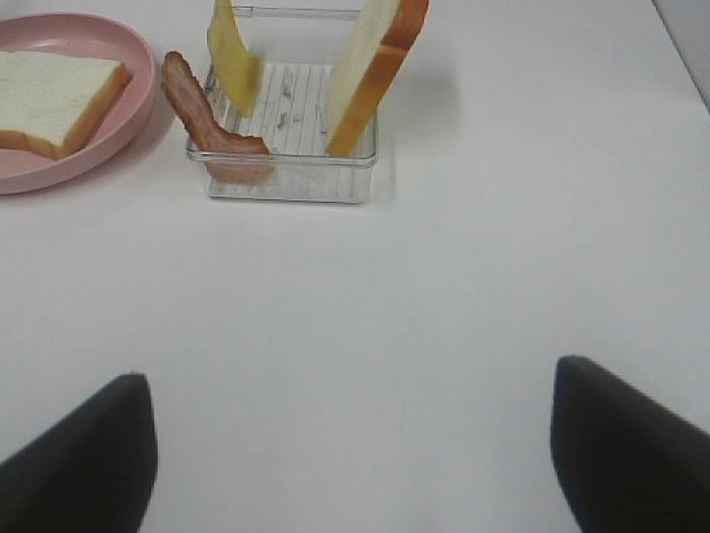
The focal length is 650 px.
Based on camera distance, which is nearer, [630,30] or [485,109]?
[485,109]

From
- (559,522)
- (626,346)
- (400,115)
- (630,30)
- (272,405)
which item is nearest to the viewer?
(559,522)

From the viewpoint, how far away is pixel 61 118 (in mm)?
491

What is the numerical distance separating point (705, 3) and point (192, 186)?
467mm

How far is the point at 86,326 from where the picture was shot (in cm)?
40.6

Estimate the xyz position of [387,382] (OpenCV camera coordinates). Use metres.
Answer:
(0.019, 0.068, 0.386)

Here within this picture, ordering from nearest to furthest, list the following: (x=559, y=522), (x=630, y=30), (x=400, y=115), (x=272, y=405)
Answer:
(x=559, y=522), (x=272, y=405), (x=400, y=115), (x=630, y=30)

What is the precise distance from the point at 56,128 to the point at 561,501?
0.42m

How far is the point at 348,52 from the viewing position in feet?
1.67

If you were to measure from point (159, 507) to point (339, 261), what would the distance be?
0.19m

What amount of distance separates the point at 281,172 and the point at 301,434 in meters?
0.18

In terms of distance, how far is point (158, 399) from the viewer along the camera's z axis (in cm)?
37.7

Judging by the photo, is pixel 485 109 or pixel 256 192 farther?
pixel 485 109

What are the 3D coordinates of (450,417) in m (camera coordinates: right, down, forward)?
(0.054, 0.086, 0.374)

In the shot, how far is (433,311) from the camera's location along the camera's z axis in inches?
16.48

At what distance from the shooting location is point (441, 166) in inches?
19.76

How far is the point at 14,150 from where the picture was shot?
495 millimetres

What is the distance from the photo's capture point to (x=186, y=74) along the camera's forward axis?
43.7cm

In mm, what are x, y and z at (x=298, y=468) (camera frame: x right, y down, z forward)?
(-31, 109, 354)

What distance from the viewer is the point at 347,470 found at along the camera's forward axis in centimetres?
35.4

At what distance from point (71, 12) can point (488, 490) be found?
519 millimetres

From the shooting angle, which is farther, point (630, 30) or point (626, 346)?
point (630, 30)

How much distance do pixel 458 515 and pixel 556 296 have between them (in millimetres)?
160
